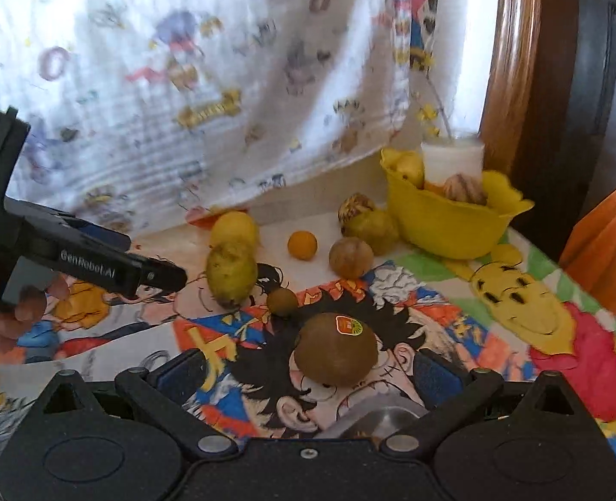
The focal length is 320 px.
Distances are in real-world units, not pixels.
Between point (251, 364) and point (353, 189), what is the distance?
31.1 centimetres

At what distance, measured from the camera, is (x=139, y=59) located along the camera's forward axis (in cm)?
22.5

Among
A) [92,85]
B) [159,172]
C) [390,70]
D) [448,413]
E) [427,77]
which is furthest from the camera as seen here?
[427,77]

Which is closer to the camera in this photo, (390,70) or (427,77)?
(390,70)

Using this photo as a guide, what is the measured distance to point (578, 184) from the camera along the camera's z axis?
46.6cm

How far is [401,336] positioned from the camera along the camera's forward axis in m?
0.279

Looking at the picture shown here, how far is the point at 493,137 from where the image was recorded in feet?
1.410

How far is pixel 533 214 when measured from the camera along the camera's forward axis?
1.888 feet

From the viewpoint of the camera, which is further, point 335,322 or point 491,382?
point 335,322

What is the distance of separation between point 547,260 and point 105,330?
1.901 ft

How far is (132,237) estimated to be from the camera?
1.059 ft

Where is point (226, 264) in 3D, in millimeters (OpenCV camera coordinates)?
(-72, 12, 279)

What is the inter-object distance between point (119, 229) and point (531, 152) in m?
0.617

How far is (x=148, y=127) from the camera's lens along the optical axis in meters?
0.265

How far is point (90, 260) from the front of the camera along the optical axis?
0.500 ft

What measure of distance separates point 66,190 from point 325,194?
0.332 meters

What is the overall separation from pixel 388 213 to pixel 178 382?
353 mm

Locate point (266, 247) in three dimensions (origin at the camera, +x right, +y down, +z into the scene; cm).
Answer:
(-4.9, -0.3, 38.6)

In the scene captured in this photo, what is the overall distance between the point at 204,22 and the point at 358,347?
1.025ft

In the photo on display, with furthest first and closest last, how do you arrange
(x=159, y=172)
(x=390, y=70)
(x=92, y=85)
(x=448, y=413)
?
(x=390, y=70), (x=159, y=172), (x=92, y=85), (x=448, y=413)

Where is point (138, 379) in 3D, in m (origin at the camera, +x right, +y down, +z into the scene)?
(-0.045, 0.033, 0.071)

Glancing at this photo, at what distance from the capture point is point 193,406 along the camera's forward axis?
202 mm
